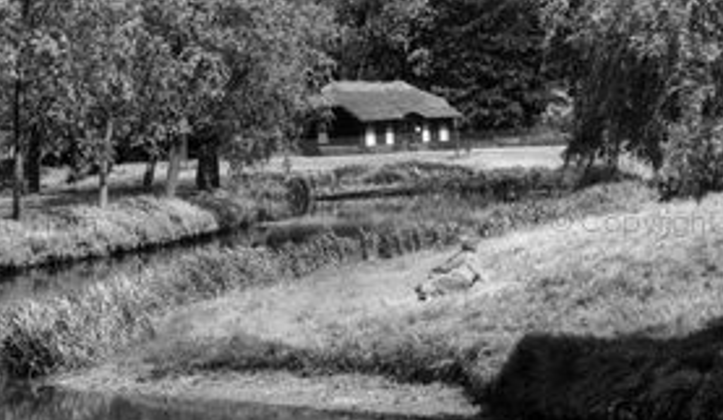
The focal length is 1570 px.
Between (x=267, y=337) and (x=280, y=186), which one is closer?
(x=267, y=337)

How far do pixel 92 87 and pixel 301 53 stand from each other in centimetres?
1146

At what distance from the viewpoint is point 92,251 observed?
191ft

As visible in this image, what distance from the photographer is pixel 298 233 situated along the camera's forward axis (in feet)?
190

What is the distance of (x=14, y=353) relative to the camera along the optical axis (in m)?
32.8

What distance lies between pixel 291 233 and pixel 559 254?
24709 millimetres

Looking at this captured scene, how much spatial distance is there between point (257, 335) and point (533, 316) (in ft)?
19.6

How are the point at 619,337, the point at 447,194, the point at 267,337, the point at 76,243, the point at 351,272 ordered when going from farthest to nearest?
the point at 447,194 → the point at 76,243 → the point at 351,272 → the point at 267,337 → the point at 619,337

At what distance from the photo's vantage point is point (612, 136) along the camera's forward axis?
956 inches

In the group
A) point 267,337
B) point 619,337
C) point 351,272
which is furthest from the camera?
point 351,272

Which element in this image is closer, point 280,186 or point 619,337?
point 619,337

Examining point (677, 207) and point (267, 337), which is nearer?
point (267, 337)

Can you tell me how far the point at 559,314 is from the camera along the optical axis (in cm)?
2856

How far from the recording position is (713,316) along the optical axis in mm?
26180

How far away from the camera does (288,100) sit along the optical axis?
2785 inches

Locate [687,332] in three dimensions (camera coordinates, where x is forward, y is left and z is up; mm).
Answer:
(25650, -5344, -2010)

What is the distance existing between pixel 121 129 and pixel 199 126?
3658 mm

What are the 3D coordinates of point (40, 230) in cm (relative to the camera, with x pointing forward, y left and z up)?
(5780, 1182, -77)

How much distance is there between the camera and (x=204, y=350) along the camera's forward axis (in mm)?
31381

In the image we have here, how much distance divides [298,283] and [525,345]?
35.5ft

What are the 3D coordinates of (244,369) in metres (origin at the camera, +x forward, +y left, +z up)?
(30.47, 2.28, -3.10)

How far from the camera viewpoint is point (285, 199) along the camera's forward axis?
239 feet

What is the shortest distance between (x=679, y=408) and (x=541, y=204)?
2837 centimetres
